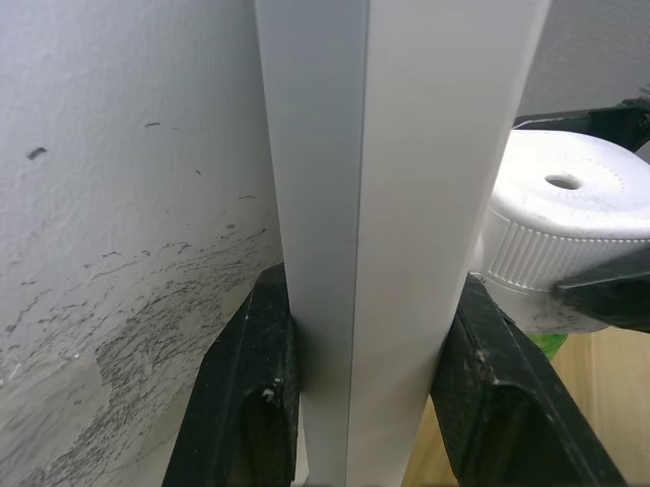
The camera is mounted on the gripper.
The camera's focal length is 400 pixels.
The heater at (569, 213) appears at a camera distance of nine centimetres.
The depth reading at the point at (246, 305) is seven centimetres.
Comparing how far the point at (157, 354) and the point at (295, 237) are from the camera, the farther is the point at (157, 354).
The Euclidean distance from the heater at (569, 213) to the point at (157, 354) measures twelve centimetres.
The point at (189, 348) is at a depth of fourteen centimetres.
